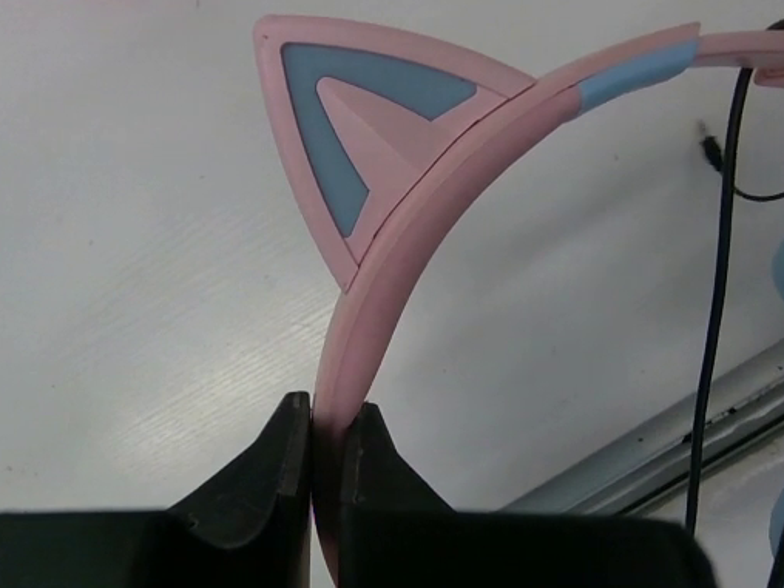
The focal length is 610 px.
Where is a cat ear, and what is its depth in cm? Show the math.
Pixel: (368, 99)
Edges: (260, 22), (424, 172)
Size in pixels = √((424 − 260)² + (172 − 22)²) = 222 px
Actual size ≈ 3.8 cm
Distance = focal length × actual size ÷ size in pixels = 610 × 3.8 ÷ 222 = 10.4 cm
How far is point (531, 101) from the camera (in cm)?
10.9
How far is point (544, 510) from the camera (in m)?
0.348
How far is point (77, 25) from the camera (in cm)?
36.4
